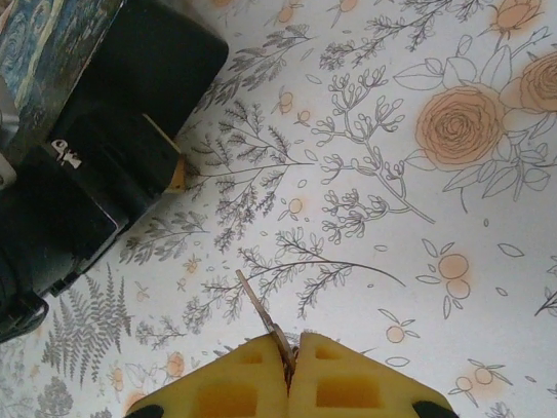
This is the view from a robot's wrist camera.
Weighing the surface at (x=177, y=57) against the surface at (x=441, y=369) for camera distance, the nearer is the surface at (x=441, y=369).
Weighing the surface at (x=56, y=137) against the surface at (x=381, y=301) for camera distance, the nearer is the surface at (x=381, y=301).
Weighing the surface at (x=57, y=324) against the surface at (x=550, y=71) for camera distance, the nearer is the surface at (x=550, y=71).
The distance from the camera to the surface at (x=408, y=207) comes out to 195 mm.
